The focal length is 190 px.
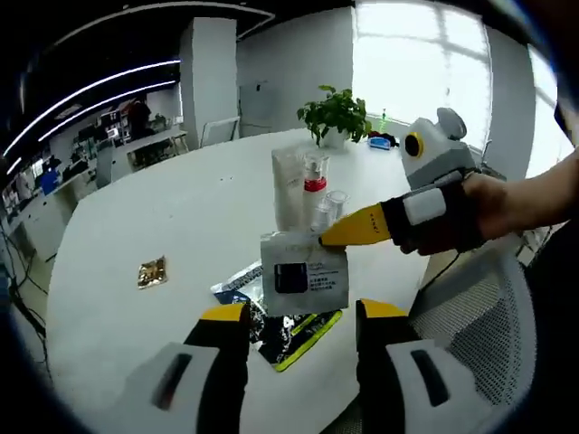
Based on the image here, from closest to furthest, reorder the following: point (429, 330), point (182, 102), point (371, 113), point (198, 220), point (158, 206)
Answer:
point (429, 330) → point (198, 220) → point (158, 206) → point (371, 113) → point (182, 102)

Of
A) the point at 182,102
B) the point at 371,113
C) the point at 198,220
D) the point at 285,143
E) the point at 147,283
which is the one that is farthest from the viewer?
the point at 182,102

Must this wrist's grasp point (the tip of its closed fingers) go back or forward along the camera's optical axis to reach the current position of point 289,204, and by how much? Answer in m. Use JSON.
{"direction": "forward", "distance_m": 0.121}

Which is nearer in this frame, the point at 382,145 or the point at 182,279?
the point at 182,279

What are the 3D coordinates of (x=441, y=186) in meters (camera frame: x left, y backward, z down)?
(-0.114, -0.114, -0.023)

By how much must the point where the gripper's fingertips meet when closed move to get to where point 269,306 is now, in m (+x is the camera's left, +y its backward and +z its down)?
(0.015, -0.004, 0.016)

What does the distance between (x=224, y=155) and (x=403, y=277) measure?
2.847 ft

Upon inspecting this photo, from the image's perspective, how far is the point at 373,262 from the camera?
1.037 ft

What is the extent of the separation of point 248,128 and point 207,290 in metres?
3.709

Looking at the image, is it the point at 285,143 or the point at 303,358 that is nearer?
the point at 303,358

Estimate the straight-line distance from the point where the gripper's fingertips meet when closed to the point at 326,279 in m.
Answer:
0.028

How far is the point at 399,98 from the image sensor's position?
1707 millimetres

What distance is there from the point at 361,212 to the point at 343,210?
0.134 meters

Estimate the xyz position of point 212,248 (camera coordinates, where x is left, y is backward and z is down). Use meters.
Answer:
(0.154, -0.335, 0.060)

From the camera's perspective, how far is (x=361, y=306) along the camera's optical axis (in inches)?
3.41

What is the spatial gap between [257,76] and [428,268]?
3.619 metres

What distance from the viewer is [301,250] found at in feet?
0.452

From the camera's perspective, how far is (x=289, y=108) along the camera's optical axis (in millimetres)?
2667

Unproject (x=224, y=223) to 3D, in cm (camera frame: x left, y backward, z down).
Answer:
(15.1, -40.0, 1.6)

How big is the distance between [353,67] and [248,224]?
8.358 ft

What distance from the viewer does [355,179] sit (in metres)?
0.622

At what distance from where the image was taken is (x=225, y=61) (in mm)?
2035

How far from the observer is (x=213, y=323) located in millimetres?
76

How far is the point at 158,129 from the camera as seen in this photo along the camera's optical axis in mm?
2616

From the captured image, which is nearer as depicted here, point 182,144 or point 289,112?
point 182,144

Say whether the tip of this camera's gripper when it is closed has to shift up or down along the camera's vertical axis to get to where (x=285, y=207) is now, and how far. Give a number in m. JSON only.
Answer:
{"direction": "up", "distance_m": 0.062}

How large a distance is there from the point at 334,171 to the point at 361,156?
30.1 centimetres
